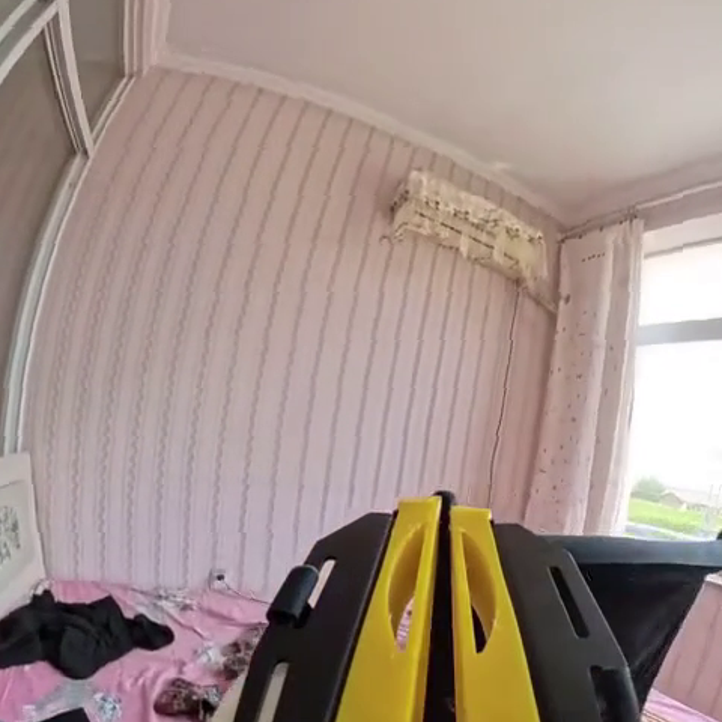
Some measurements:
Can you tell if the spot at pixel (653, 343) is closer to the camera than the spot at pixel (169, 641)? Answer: No
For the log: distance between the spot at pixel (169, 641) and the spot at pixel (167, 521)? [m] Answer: 0.69 metres
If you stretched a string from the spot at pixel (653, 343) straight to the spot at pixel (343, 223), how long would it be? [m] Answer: 1.99 metres
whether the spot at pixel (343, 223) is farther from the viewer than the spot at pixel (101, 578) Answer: Yes
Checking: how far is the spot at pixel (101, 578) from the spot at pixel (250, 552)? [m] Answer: 0.79 metres
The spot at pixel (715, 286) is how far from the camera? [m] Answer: 1.97 metres
